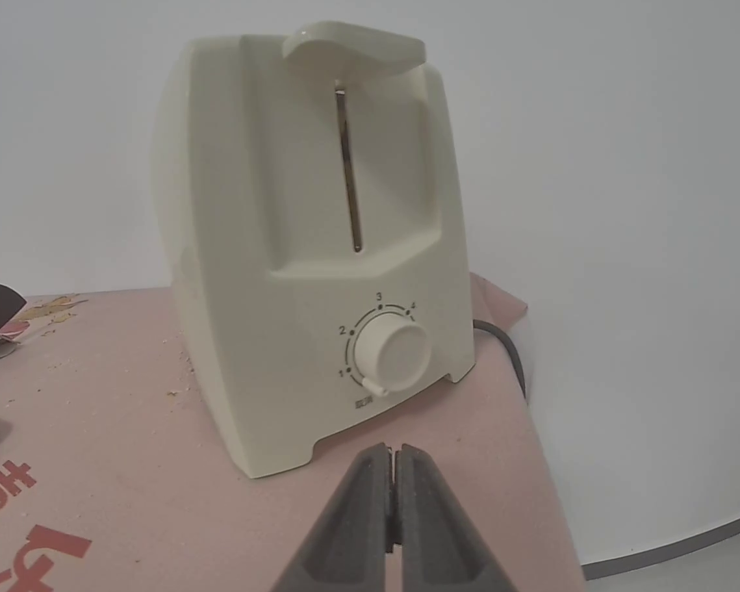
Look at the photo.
Question: For this image, determine the depth of the toaster at pixel (319, 262).
Answer: 4.6 inches

Question: does the spot at pixel (388, 383) exceed 2.9 inches in distance from the camera
True or false?
Answer: true

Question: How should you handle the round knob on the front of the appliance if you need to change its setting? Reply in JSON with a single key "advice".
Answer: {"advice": "Grip the knob lightly by its sides and rotate it slowly, without pushing hard enough to slide or tip the appliance."}

Question: Is the spot at pixel (635, 192) more than 20 inches from where the picture was taken? True or false?
Answer: false

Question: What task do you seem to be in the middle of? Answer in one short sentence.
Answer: I seem to be approaching the toaster with an empty gripper, perhaps to operate its lever or knob.

Question: camera to the spot at pixel (334, 463) longer than camera to the spot at pixel (503, 257)? True or false?
Answer: false

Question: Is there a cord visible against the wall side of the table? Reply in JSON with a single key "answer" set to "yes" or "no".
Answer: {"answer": "yes"}

